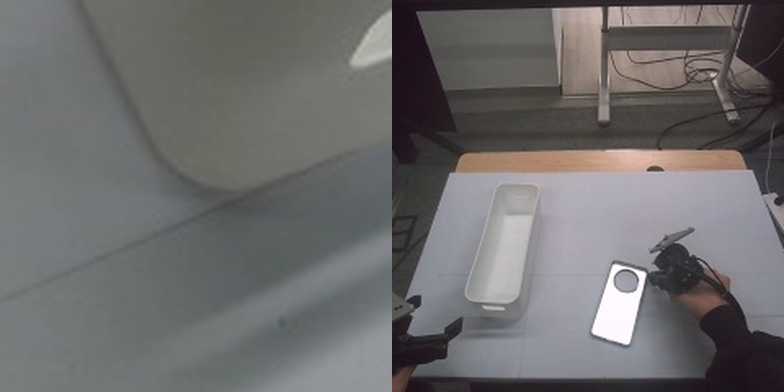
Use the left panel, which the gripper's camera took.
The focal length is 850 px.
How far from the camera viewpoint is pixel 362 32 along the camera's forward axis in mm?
150

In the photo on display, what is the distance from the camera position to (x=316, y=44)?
148 mm

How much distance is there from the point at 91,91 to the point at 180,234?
46 millimetres

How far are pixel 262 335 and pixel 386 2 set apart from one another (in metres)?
0.083

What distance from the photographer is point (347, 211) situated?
0.212 metres

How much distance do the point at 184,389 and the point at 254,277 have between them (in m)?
0.032

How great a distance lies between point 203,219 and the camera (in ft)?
0.674

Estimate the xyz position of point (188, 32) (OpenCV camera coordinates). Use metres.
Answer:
(-0.002, -0.030, 0.156)

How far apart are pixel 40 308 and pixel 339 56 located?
86mm

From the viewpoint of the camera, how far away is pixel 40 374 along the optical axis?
18.2 centimetres

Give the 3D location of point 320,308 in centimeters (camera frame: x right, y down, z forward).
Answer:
(2.8, 2.5, 19.9)

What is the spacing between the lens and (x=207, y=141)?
0.182m

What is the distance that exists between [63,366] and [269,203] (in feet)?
0.210

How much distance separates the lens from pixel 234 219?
207mm

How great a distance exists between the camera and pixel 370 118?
0.636 feet

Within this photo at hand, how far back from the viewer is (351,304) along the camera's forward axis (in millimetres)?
200

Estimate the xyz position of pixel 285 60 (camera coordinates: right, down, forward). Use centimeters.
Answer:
(1.5, -2.4, 15.1)
